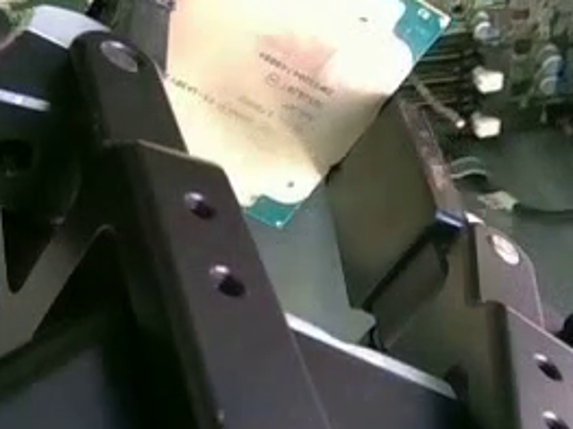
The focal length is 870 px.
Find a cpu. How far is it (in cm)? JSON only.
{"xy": [299, 53], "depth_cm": 14.9}
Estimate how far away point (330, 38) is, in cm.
14.8
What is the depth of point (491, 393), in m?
0.090
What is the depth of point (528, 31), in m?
0.333
